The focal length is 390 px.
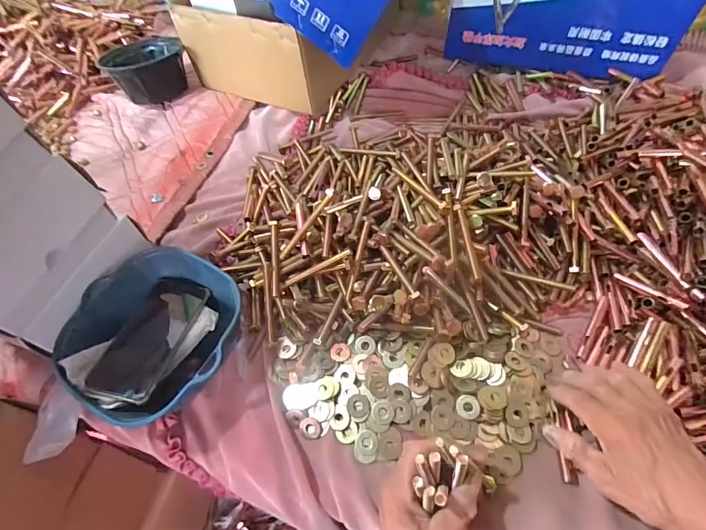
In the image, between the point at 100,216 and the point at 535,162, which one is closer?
the point at 100,216

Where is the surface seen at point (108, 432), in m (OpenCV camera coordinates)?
(-0.277, 0.191, 0.438)

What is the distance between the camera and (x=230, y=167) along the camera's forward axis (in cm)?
66.8

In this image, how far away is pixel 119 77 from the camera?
2.332 ft

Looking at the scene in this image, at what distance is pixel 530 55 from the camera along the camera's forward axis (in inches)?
28.56

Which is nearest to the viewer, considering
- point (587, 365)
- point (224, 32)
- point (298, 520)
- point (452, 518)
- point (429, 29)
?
point (452, 518)

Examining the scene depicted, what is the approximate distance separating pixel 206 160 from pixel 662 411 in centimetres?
71.5

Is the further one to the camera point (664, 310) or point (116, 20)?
point (116, 20)

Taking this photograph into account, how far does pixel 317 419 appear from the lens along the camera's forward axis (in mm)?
433

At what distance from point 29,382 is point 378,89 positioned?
2.388 ft

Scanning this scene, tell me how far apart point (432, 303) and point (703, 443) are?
0.307m

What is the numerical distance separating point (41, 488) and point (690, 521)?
638 mm

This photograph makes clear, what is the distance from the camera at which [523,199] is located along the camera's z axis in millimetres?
511

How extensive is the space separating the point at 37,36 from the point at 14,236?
0.706m

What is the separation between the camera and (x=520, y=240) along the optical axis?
49.6cm

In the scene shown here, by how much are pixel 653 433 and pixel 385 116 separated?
624mm

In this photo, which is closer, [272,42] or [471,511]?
[471,511]

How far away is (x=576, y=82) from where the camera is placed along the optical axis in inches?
28.62

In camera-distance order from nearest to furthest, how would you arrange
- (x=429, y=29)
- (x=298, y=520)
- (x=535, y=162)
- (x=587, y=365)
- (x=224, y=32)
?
(x=298, y=520)
(x=587, y=365)
(x=535, y=162)
(x=224, y=32)
(x=429, y=29)

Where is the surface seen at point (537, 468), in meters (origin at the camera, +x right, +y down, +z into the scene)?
(0.188, 0.207, 0.393)

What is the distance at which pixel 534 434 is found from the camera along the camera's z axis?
0.411m

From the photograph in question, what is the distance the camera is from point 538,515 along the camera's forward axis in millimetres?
375

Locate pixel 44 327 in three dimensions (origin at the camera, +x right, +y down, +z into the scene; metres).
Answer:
(-0.335, 0.068, 0.419)
